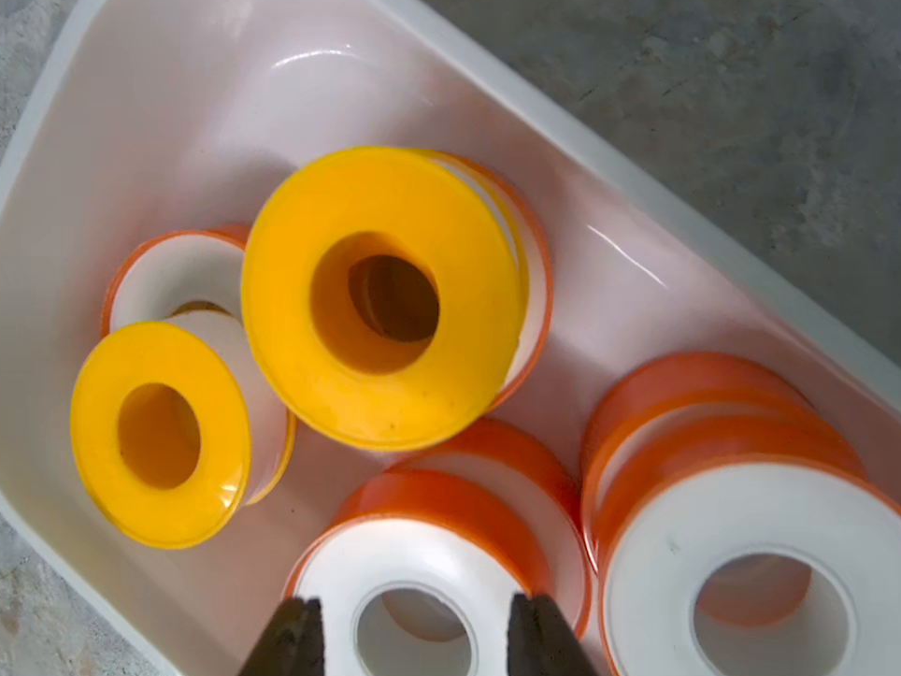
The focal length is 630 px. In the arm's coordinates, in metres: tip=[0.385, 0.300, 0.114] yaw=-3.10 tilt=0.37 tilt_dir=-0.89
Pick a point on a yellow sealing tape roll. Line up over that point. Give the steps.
Yellow sealing tape roll: at (386, 378)
Where the gripper would land: (482, 383)
Error right in the image ~ -0.013 m
Error up in the image ~ 0.023 m
Image right, in the arm's axes = (cos(yaw), sin(yaw)) = (cos(-3.10), sin(-3.10)) = (-0.999, -0.042)
Image up, in the arm's axes = (-sin(yaw), cos(yaw)) = (0.042, -0.999)
Move = error right * image right + error up * image up = -0.013 * (-0.999, -0.042) + 0.023 * (0.042, -0.999) = (0.014, -0.022) m
New position = tip + move = (0.385, 0.300) + (0.014, -0.022) = (0.399, 0.278) m
Length of the move = sqrt(0.014**2 + (-0.022)**2) = 0.026 m
Lined up to begin with (within 0.02 m)? 0.026 >= 0.02, so no
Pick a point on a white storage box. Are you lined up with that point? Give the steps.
White storage box: at (243, 54)
Where the gripper would land: (482, 383)
Error right in the image ~ -0.072 m
Error up in the image ~ 0.094 m
Image right, in the arm's axes = (cos(yaw), sin(yaw)) = (cos(-3.10), sin(-3.10)) = (-0.999, -0.042)
Image up, in the arm's axes = (-sin(yaw), cos(yaw)) = (0.042, -0.999)
Move = error right * image right + error up * image up = -0.072 * (-0.999, -0.042) + 0.094 * (0.042, -0.999) = (0.076, -0.091) m
New position = tip + move = (0.385, 0.300) + (0.076, -0.091) = (0.461, 0.209) m
Length of the move = sqrt(0.076**2 + (-0.091)**2) = 0.119 m
Lined up (within 0.02 m)? 0.119 >= 0.02, so no
